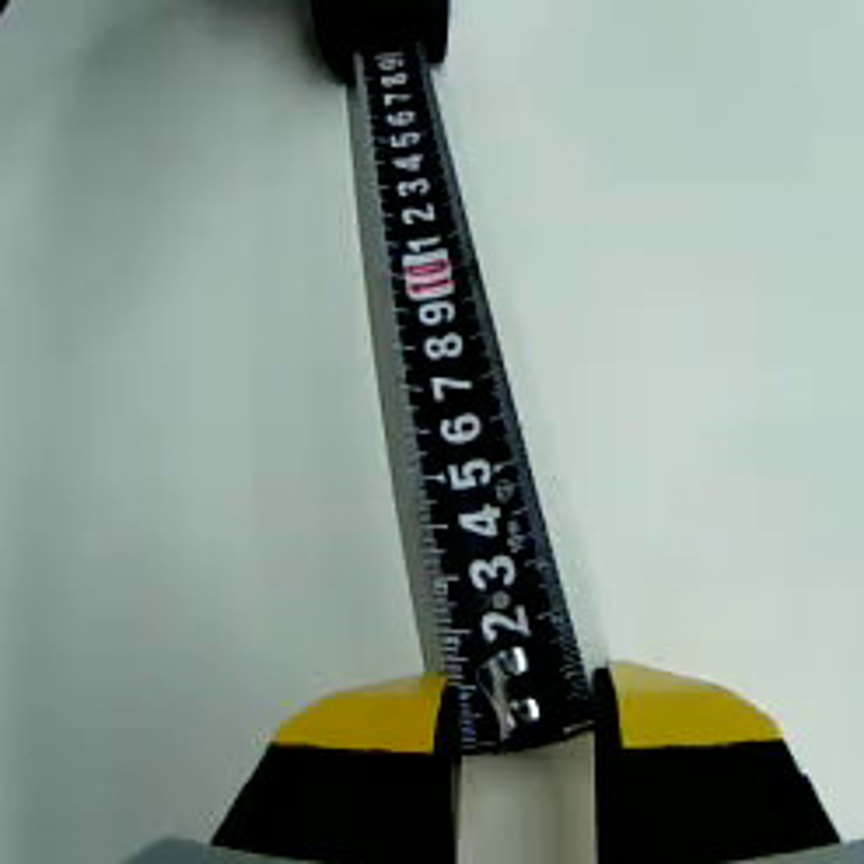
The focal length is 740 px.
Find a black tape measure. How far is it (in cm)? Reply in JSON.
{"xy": [480, 554], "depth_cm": 13.1}
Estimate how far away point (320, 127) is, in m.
0.221
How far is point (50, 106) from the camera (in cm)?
24.6
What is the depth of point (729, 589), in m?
0.136
